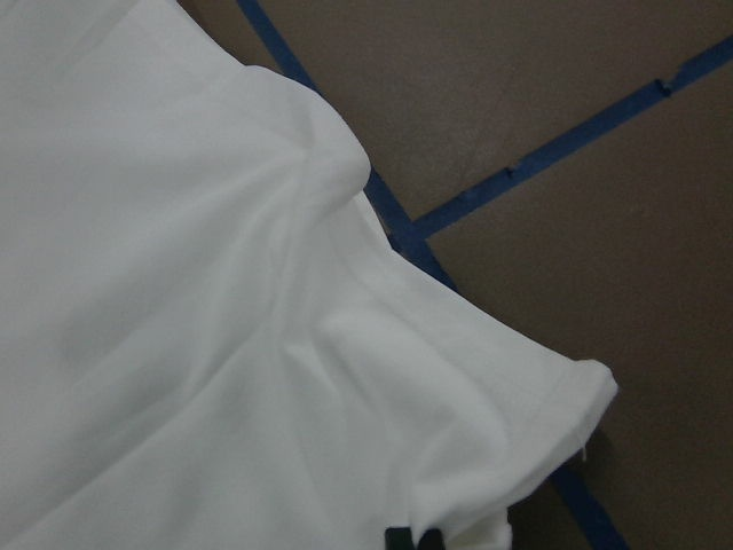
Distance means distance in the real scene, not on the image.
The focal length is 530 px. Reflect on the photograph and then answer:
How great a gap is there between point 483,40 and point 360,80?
0.062 m

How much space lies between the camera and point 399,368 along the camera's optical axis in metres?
0.186

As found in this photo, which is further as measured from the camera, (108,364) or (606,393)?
(108,364)

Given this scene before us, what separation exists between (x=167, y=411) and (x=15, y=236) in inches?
5.43

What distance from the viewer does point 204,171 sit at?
0.258 metres

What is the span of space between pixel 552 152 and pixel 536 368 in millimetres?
94

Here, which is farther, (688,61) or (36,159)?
(36,159)

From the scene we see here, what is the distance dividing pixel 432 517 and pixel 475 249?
0.102m

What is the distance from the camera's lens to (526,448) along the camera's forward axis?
166mm

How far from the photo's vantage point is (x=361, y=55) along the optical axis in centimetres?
26.9

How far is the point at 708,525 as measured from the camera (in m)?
0.161

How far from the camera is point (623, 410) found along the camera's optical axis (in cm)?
17.9

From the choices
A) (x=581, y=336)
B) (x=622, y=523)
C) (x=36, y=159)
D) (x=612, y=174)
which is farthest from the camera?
(x=36, y=159)

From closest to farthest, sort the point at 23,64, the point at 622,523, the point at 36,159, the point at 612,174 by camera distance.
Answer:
the point at 622,523 → the point at 612,174 → the point at 36,159 → the point at 23,64

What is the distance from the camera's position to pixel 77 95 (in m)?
0.305

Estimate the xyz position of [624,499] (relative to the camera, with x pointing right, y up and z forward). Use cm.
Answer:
(8.2, -7.2, 16.9)

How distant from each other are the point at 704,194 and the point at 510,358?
0.100 meters

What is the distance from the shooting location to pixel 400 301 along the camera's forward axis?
20.4 cm

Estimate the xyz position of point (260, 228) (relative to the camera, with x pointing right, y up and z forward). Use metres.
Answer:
(-0.047, 0.020, 0.231)

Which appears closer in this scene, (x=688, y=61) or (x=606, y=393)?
(x=606, y=393)

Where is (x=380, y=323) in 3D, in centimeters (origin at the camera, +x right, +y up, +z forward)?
(0.5, -1.9, 19.7)

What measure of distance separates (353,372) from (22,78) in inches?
11.38

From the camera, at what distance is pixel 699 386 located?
0.580 feet
